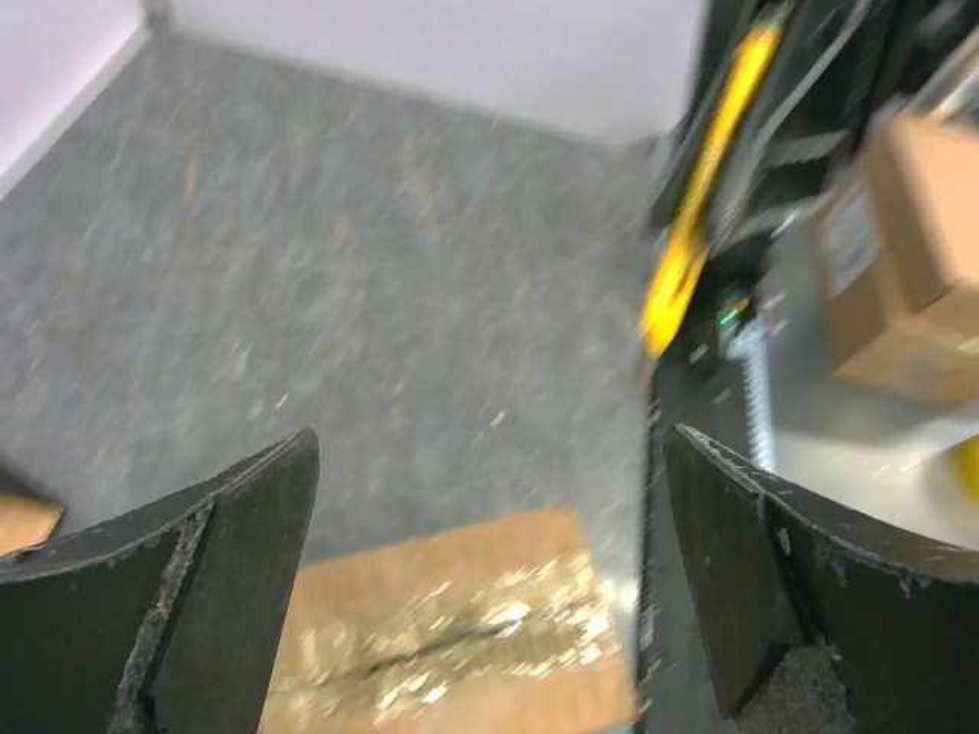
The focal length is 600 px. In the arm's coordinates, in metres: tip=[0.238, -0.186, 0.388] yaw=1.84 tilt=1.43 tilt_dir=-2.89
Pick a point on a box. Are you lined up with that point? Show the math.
Box: at (474, 630)
Going straight down, the gripper lands at: (453, 586)
Gap right in the picture: about 0.011 m
Gap up in the picture: about -0.021 m
Picture right, in the arm's axes = (cos(yaw), sin(yaw)) = (cos(1.84), sin(1.84)) = (-0.266, 0.964)
Picture up, in the arm's axes = (-sin(yaw), cos(yaw)) = (-0.964, -0.266)
Move = gap right * picture right + gap up * picture up = 0.011 * (-0.266, 0.964) + (-0.021) * (-0.964, -0.266) = (0.017, 0.016) m
New position = tip + move = (0.238, -0.186) + (0.017, 0.016) = (0.255, -0.170) m
Length of the move = sqrt(0.017^2 + 0.016^2) = 0.023 m
Lined up (within 0.02 m)? 0.023 >= 0.02, so no
